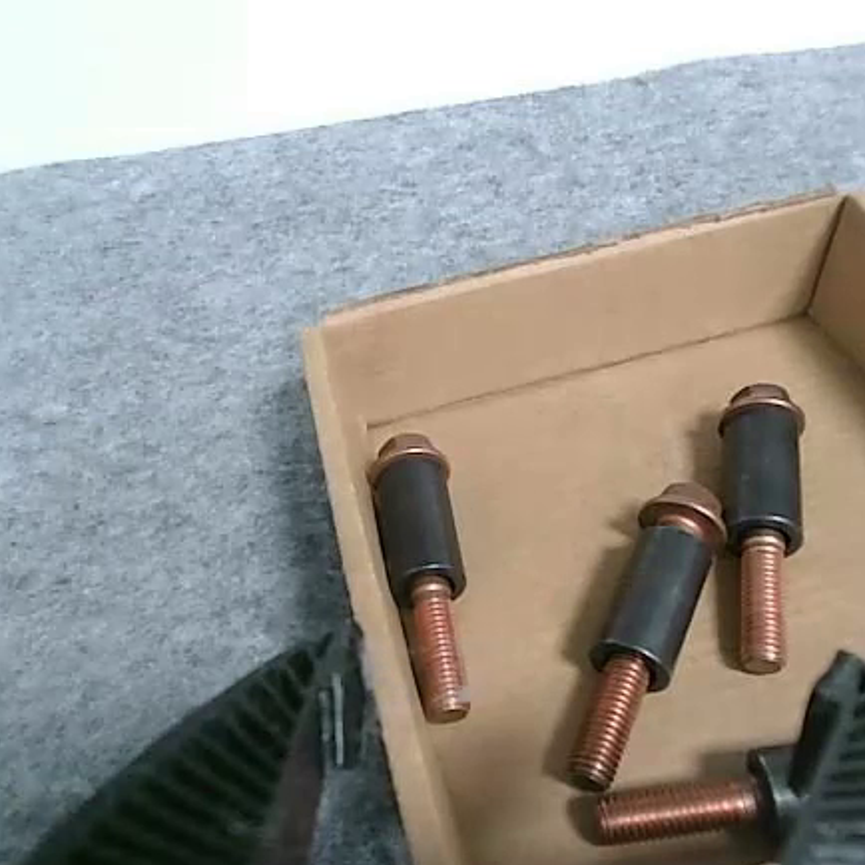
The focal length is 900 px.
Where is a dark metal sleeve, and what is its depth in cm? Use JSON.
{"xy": [670, 563], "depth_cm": 19.9}
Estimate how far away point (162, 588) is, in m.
0.232
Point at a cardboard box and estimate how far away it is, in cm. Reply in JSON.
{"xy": [573, 377], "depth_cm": 26.1}
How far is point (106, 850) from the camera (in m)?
0.083
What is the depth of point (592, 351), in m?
0.257
